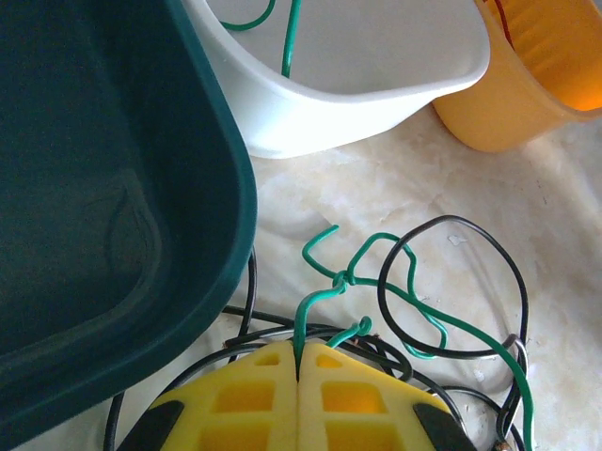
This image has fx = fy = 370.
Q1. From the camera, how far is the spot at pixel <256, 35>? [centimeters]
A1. 20.8 cm.

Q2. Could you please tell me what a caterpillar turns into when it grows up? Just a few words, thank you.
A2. A butterfly or moth

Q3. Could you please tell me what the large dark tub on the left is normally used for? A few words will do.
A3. Holding or storing things

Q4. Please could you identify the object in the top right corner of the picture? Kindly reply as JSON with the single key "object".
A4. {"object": "orange plastic container"}

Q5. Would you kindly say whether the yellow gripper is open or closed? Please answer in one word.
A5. Closed

